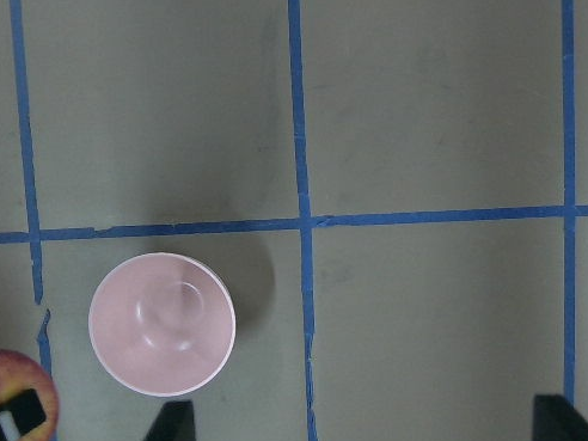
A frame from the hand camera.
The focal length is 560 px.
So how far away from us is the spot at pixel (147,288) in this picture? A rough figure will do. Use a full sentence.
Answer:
Relative to the camera, the spot at pixel (147,288) sits at a depth of 51 centimetres.
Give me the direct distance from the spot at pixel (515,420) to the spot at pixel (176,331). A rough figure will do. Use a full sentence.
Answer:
The distance separating the spot at pixel (515,420) and the spot at pixel (176,331) is roughly 32 centimetres.
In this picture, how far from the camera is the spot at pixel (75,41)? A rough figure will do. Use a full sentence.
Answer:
From the lens, the spot at pixel (75,41) is about 49 centimetres away.
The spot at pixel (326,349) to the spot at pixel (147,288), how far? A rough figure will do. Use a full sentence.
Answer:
A straight line from the spot at pixel (326,349) to the spot at pixel (147,288) would be 17 centimetres long.
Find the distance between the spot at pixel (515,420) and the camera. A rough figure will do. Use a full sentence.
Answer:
The picture puts the spot at pixel (515,420) at a depth of 51 centimetres.
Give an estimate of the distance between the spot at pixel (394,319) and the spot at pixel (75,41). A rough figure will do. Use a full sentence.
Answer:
The real-world distance between the spot at pixel (394,319) and the spot at pixel (75,41) is approximately 37 centimetres.
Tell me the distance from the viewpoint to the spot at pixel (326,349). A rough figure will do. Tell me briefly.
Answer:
The depth of the spot at pixel (326,349) is 51 centimetres.
